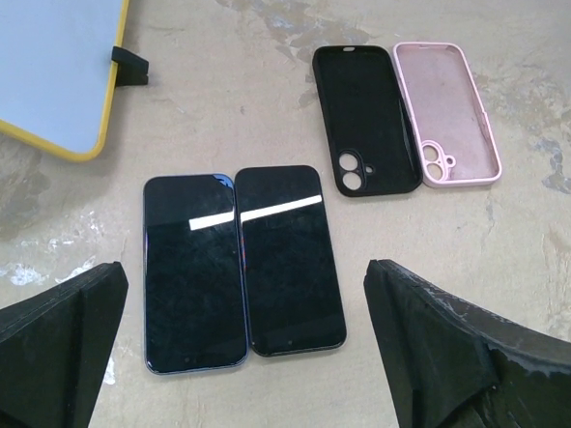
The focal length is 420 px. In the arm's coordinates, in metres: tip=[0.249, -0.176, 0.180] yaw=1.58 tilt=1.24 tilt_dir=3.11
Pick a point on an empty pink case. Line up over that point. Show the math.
Empty pink case: pixel (446, 114)
Where the gripper would land: (231, 323)
Offset right in the picture ≈ 0.195 m
Offset up in the picture ≈ 0.191 m
Picture right, in the arm's axes = (cos(yaw), sin(yaw)) = (cos(1.58), sin(1.58)) = (-0.009, 1.000)
Picture up, in the arm's axes = (-sin(yaw), cos(yaw)) = (-1.000, -0.009)
Move = offset right × picture right + offset up × picture up = 0.195 × (-0.009, 1.000) + 0.191 × (-1.000, -0.009) = (-0.193, 0.193) m
Goal = tip + move = (0.249, -0.176) + (-0.193, 0.193) = (0.056, 0.017) m
Distance to move = √((-0.193)² + 0.193²) = 0.273 m
Lined up already (within 0.02 m)? 0.273 ≥ 0.02, so no
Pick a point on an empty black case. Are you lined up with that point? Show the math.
Empty black case: pixel (363, 119)
Where the gripper would land: (231, 323)
Offset right in the picture ≈ 0.113 m
Offset up in the picture ≈ 0.178 m
Picture right, in the arm's axes = (cos(yaw), sin(yaw)) = (cos(1.58), sin(1.58)) = (-0.009, 1.000)
Picture up, in the arm's axes = (-sin(yaw), cos(yaw)) = (-1.000, -0.009)
Move = offset right × picture right + offset up × picture up = 0.113 × (-0.009, 1.000) + 0.178 × (-1.000, -0.009) = (-0.179, 0.111) m
Goal = tip + move = (0.249, -0.176) + (-0.179, 0.111) = (0.070, -0.065) m
Distance to move = √((-0.179)² + 0.111²) = 0.211 m
Lined up (within 0.02 m)? 0.211 ≥ 0.02, so no
